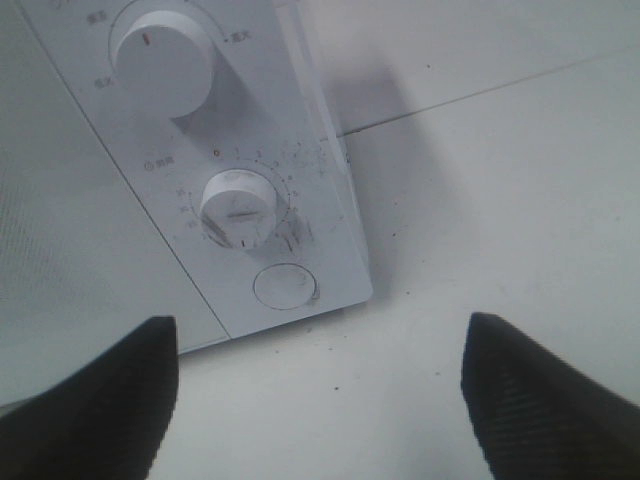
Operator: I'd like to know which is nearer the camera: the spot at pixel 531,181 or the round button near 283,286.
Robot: That's the round button near 283,286.
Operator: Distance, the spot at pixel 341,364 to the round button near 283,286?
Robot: I get 5.5 centimetres.
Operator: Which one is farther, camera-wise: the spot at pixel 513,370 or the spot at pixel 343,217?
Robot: The spot at pixel 343,217.
